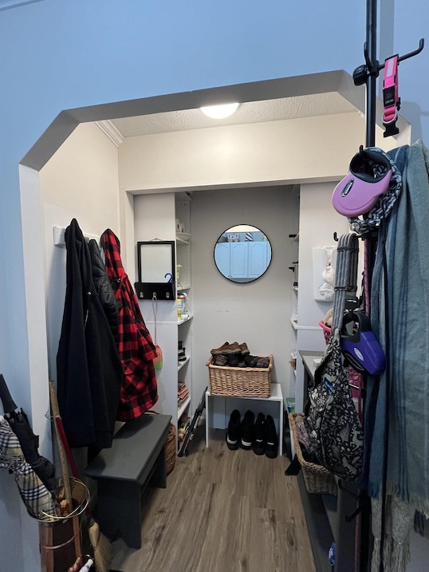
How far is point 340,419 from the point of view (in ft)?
2.23

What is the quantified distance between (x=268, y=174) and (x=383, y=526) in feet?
5.98

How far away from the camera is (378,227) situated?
687 mm

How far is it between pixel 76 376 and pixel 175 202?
5.46ft

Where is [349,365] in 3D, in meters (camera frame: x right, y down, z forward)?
(0.34, 0.21, 0.70)

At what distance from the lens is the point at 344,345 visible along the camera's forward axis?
2.29ft

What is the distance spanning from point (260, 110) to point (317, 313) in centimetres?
139

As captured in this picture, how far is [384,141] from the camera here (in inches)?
59.8

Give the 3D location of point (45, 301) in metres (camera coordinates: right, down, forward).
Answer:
(-0.84, 0.08, 1.32)

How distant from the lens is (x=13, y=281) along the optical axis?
1.09 meters

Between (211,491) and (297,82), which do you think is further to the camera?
(211,491)

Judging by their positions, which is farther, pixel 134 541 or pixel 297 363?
pixel 297 363

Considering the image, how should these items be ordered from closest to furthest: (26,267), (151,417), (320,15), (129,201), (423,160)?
(423,160)
(320,15)
(26,267)
(151,417)
(129,201)

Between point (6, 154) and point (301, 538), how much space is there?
2372 mm

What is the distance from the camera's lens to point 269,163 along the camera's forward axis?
1.89 meters

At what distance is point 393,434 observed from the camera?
2.14 feet

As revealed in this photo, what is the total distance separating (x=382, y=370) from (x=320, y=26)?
0.97 m

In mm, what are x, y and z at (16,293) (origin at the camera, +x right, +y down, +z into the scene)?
(-818, 36, 1095)

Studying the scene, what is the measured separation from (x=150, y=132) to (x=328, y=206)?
1390mm

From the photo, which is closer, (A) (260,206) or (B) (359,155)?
(B) (359,155)

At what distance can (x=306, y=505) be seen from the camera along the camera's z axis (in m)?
1.65

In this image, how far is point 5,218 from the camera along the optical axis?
42.8 inches

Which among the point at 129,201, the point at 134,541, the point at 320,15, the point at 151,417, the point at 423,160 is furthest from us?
the point at 129,201
